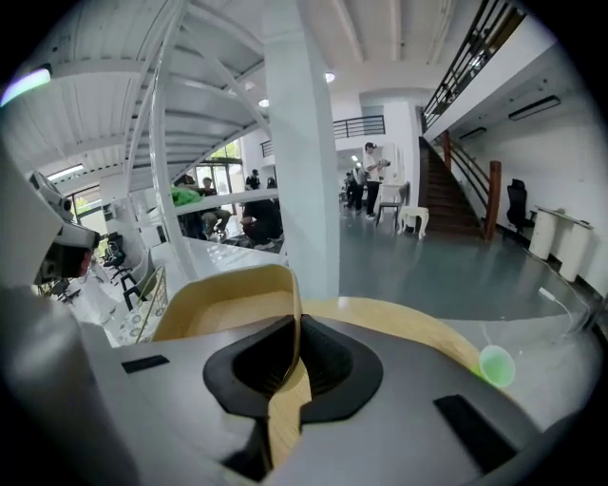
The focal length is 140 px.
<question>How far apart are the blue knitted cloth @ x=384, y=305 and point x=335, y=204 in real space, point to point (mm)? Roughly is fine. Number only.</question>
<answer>Not in this picture</answer>
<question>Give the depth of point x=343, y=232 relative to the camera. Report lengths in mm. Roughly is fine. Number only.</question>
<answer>2373</answer>
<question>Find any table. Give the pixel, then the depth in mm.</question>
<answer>x=398, y=323, 284 mm</answer>
